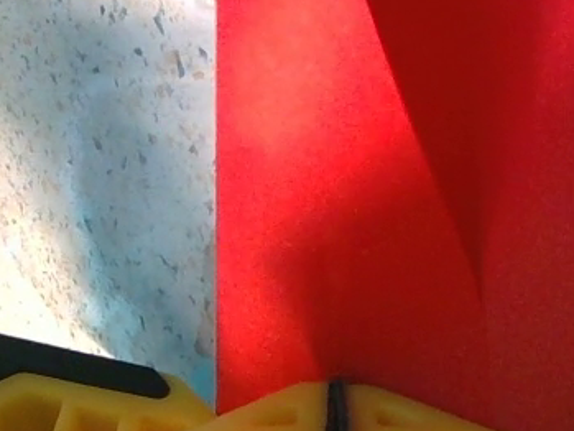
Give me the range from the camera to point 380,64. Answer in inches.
About 2.8 in from the camera.
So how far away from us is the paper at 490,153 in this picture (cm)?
Depth: 6.3 cm.
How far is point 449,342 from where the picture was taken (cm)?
Approximately 7.5 cm.
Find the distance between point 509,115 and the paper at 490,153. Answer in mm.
~4 mm
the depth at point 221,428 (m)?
Maybe 0.077 m.
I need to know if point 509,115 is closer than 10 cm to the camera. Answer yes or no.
Yes
